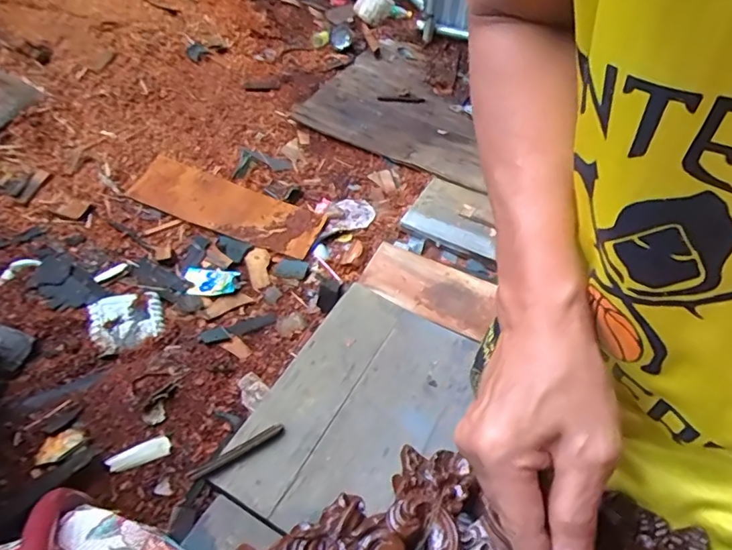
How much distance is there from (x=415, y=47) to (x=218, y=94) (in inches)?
40.35

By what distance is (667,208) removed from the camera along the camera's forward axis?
0.711 ft

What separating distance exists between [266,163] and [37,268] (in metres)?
0.776

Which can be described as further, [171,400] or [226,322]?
[226,322]

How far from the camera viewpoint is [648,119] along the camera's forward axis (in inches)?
7.76

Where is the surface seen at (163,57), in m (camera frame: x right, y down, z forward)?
(-0.808, -0.866, 2.036)

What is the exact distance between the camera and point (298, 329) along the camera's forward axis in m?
1.385

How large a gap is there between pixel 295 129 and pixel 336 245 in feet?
1.850

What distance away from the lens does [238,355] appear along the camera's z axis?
132.2 cm

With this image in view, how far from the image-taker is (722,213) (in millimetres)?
211

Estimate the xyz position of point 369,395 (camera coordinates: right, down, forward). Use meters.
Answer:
(0.007, 0.281, 1.193)

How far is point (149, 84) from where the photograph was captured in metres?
1.969

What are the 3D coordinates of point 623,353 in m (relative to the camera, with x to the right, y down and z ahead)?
(0.144, 0.044, 0.286)

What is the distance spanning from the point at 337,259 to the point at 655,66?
139.7 cm

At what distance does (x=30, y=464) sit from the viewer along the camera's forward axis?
42.48 inches

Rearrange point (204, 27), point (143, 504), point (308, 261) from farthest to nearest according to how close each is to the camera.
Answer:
point (204, 27)
point (308, 261)
point (143, 504)

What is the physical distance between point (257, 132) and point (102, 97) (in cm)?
60.8

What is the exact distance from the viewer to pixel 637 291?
0.816 ft

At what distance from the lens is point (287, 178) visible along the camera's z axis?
177.3 cm

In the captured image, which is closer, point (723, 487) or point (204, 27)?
point (723, 487)

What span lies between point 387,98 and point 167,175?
95.8 centimetres

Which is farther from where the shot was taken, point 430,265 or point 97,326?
point 430,265

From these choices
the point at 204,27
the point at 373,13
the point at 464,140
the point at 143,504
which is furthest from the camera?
the point at 373,13
